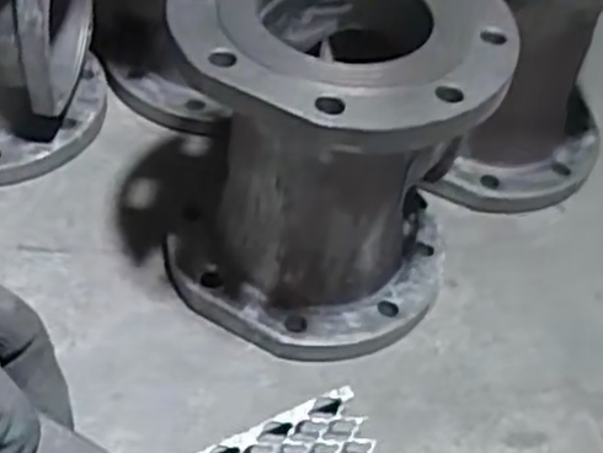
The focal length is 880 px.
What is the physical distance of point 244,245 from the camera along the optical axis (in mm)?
714

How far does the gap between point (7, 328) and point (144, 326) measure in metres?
0.391

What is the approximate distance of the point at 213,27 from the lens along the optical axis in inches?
23.63

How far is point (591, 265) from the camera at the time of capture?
0.822 meters

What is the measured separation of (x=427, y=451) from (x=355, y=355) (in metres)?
0.096

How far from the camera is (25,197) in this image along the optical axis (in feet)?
2.681

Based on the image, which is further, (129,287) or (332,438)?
(129,287)

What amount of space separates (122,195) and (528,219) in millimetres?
389

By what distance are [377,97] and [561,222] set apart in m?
0.365

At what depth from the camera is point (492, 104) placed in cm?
58.0

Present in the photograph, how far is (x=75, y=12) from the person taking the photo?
0.801 m

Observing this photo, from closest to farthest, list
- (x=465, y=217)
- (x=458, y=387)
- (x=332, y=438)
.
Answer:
(x=332, y=438) < (x=458, y=387) < (x=465, y=217)

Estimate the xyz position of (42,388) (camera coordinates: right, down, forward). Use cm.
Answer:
(-10.4, 6.5, 35.1)

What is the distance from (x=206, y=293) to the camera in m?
0.725

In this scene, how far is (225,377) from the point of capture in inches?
27.49

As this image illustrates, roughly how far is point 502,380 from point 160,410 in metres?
0.278

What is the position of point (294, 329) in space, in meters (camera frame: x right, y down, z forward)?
(-0.006, 0.083, 0.711)

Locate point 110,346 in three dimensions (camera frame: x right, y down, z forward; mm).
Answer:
(-154, 97, 704)

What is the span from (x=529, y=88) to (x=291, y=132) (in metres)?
0.316

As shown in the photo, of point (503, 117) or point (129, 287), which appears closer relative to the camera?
point (129, 287)

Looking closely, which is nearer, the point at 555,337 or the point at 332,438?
the point at 332,438

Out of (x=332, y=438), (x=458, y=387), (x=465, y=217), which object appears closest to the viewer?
(x=332, y=438)

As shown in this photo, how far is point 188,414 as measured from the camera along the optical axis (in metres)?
0.663
